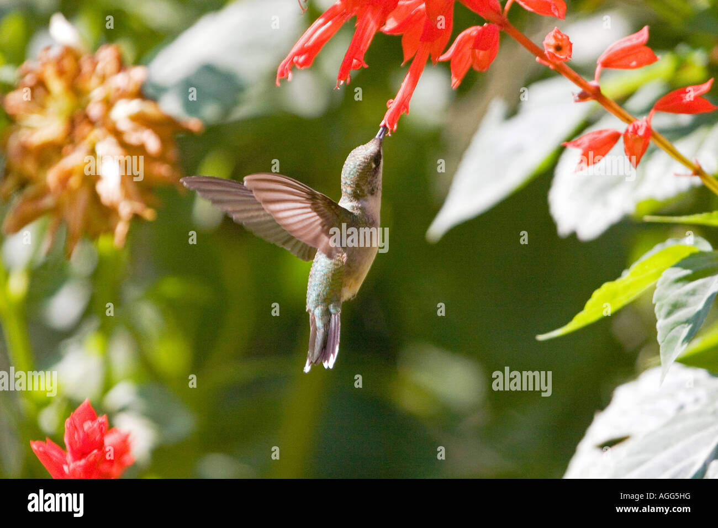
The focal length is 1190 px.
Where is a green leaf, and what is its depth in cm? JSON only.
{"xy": [631, 281], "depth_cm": 39.5}
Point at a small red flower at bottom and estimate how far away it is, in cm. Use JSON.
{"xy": [86, 448], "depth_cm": 38.5}
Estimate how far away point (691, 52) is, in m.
0.509
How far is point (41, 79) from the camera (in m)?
0.554
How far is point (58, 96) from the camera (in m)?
0.554
